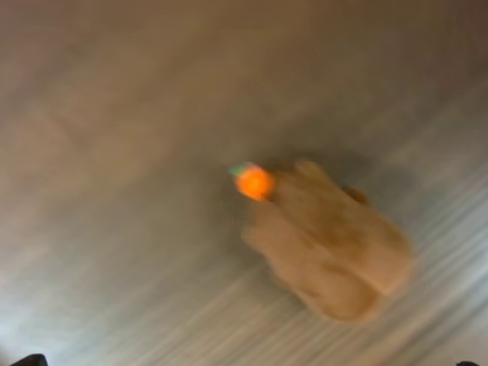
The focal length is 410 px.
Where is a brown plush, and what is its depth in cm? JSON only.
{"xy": [334, 250], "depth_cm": 25.8}
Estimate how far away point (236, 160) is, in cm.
33.4
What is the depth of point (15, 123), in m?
0.341
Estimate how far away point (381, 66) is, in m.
0.328
